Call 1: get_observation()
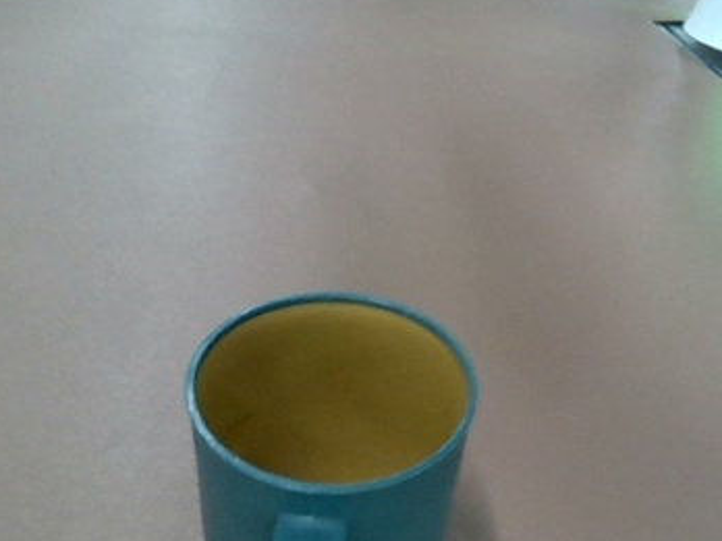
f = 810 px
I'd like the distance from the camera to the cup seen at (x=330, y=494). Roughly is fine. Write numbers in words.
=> twenty centimetres
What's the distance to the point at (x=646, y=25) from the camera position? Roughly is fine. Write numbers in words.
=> ninety-two centimetres
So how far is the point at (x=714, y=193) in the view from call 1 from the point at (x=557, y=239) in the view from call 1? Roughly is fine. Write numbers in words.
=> sixteen centimetres
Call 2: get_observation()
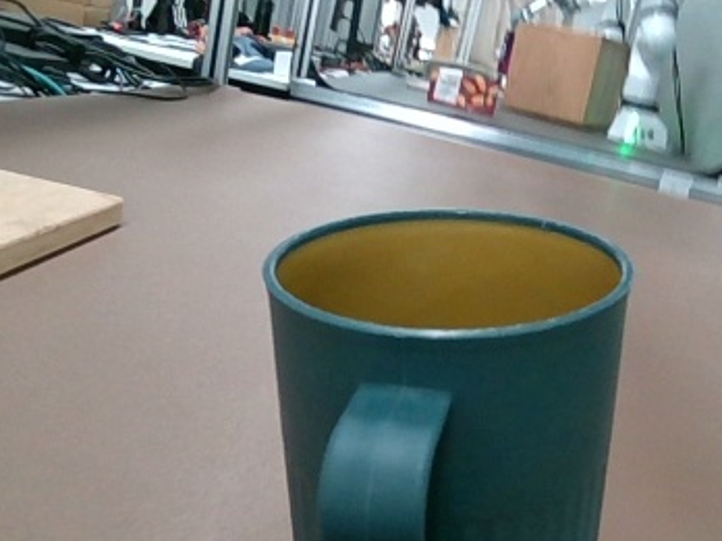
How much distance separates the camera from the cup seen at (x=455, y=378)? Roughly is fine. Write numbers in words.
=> fourteen centimetres
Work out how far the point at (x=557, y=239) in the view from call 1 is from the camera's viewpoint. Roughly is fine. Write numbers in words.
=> forty-nine centimetres
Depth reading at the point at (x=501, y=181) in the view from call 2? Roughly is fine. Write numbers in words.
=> one hundred ten centimetres
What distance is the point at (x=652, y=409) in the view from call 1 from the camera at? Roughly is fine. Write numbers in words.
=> thirty-seven centimetres
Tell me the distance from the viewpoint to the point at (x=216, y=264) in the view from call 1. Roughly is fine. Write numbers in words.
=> forty-four centimetres
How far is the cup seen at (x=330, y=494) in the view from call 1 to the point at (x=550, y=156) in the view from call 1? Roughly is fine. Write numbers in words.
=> forty-five centimetres
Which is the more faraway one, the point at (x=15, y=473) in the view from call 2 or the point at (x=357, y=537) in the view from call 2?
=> the point at (x=15, y=473) in the view from call 2
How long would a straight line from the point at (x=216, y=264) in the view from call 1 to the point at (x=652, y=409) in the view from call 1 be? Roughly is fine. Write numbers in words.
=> twenty-four centimetres
